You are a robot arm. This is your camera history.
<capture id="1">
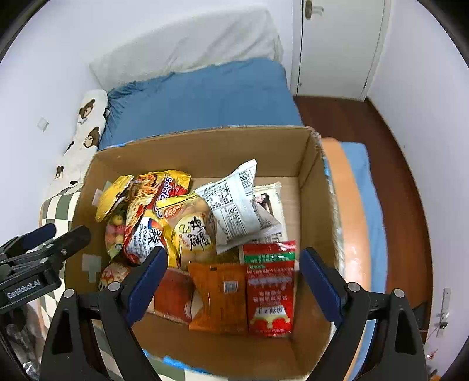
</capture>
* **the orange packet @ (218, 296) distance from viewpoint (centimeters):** 18.5
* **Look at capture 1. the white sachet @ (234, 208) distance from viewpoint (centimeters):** 19.2
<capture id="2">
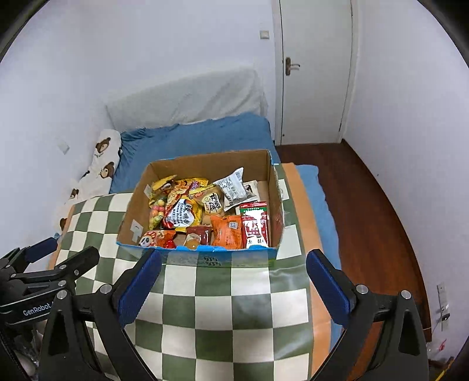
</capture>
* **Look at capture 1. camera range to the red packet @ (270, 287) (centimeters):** 18.3
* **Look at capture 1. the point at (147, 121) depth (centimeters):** 89.4
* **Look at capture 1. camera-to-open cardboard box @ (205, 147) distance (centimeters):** 21.0
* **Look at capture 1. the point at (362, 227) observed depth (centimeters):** 19.7
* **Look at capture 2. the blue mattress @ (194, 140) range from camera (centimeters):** 130.9
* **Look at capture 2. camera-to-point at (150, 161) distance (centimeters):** 121.6
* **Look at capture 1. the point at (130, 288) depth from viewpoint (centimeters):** 6.5
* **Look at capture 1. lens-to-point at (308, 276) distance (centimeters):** 9.3
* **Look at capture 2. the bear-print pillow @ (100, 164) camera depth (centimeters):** 111.7
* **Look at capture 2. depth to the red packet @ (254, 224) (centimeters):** 37.2
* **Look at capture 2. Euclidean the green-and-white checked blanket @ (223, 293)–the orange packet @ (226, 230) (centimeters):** 13.0
